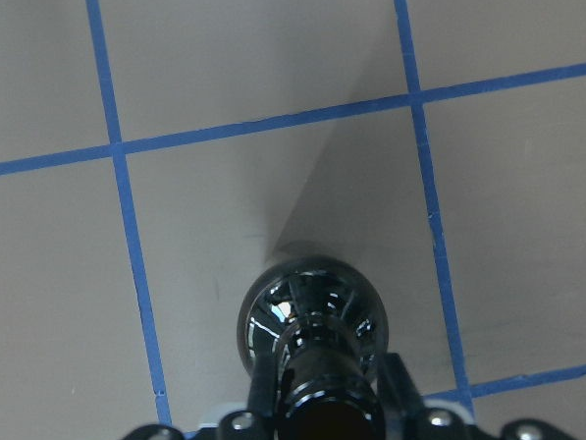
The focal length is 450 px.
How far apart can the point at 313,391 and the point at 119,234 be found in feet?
0.92

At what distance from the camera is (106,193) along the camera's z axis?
364mm

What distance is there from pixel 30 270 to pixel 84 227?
5.6 cm

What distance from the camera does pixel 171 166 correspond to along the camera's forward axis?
36.3cm

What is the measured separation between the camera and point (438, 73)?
1.183 feet

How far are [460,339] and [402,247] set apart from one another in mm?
89

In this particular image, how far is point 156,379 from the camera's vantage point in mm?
370

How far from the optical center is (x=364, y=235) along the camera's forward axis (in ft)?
1.20

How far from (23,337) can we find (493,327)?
381 millimetres

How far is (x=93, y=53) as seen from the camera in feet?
1.18

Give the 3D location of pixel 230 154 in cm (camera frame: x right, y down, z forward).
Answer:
(-5.0, -5.2, 36.3)

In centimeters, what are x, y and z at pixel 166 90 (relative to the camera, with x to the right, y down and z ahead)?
(-10.1, -10.3, 36.1)

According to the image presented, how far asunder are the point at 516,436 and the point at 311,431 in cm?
5.2

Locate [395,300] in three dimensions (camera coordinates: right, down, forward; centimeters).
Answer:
(8.2, 6.5, 36.7)

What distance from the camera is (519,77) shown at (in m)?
0.36

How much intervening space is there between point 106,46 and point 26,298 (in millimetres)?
212

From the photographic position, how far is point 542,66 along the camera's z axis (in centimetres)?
36.0

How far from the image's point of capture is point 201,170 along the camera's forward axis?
0.36 meters
